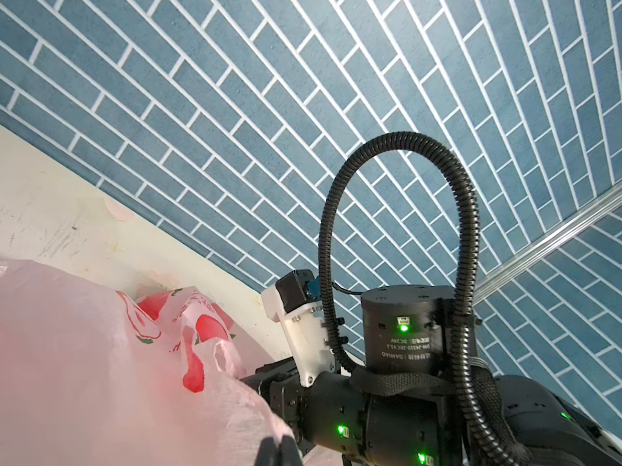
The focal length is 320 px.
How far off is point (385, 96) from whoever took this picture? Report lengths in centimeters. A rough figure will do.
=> ~60cm
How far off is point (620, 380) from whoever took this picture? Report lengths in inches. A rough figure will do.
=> ~26in
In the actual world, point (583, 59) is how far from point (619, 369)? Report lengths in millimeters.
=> ~549mm
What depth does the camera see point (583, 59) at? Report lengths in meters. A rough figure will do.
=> ~0.65m
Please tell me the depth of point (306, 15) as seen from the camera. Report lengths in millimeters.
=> ~506mm
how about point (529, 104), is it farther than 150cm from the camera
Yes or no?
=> no
